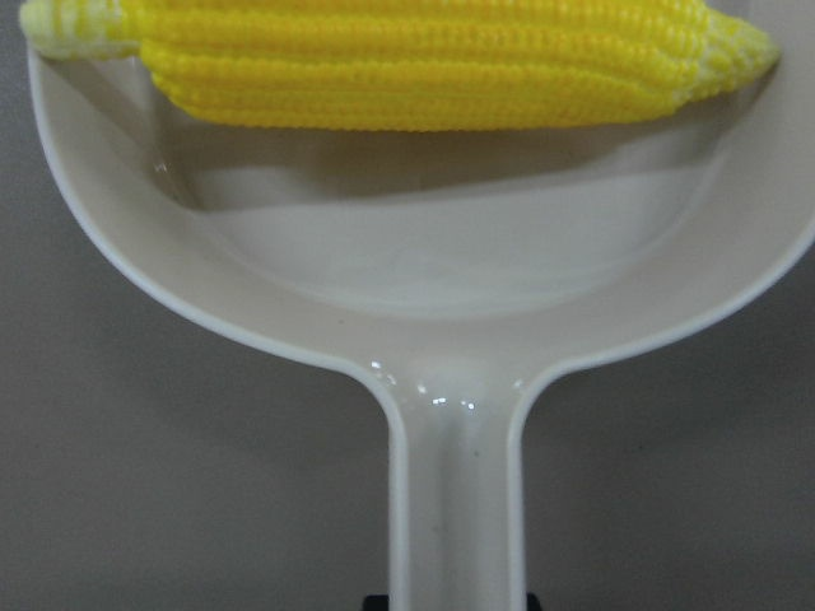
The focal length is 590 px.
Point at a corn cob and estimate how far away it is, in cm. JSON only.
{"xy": [338, 64], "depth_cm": 14.9}
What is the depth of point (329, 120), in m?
0.16
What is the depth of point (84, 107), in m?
0.16
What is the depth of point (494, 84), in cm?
15.6
